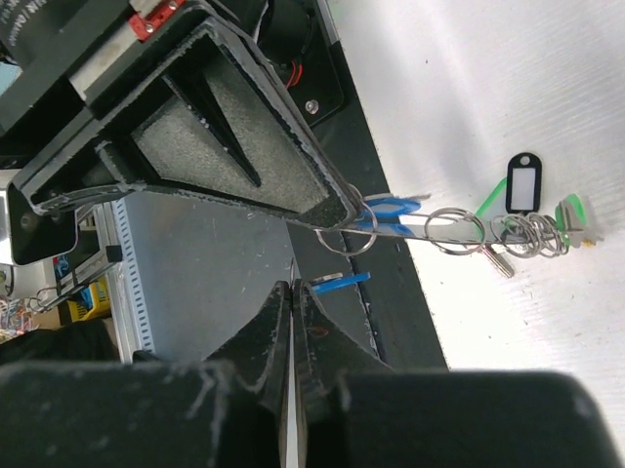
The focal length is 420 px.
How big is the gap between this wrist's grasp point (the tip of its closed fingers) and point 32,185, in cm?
10.7

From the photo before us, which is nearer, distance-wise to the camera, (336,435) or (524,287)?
(336,435)

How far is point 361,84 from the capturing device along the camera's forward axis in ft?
1.29

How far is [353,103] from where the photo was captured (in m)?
0.40

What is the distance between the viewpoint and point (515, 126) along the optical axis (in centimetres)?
31.1

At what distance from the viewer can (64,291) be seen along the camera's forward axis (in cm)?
80.8

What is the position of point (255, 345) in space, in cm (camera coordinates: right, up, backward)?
(-1.2, -2.3, -8.6)

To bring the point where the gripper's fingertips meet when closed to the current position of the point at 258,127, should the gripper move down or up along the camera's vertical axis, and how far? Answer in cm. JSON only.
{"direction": "up", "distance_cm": 5.8}

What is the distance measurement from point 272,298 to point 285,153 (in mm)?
58

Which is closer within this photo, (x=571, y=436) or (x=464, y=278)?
(x=571, y=436)

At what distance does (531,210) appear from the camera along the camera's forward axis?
302mm

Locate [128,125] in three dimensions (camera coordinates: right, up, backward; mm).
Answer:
(-69, 41, -155)

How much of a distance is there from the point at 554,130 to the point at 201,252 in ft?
1.38

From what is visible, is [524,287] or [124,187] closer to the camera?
[124,187]

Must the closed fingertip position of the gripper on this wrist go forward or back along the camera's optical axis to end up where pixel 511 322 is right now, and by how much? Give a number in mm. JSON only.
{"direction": "forward", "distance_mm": 167}

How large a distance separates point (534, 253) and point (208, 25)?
0.853 feet

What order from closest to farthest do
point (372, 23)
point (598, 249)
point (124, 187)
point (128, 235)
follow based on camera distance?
point (124, 187) < point (598, 249) < point (372, 23) < point (128, 235)

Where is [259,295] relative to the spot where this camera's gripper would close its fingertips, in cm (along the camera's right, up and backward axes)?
(-5.5, -5.3, -33.9)

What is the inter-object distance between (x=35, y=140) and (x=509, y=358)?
325 millimetres

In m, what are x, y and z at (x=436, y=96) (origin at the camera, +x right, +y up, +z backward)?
(0.100, 0.113, -0.348)

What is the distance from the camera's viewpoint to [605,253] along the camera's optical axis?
278 millimetres

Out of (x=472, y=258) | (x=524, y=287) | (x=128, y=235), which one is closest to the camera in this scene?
(x=524, y=287)

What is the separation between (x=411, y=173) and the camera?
363mm

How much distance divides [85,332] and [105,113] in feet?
3.10

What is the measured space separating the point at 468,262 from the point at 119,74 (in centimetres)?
28.3

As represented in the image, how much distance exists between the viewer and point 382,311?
386 mm

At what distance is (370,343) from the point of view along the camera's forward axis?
39.2 centimetres
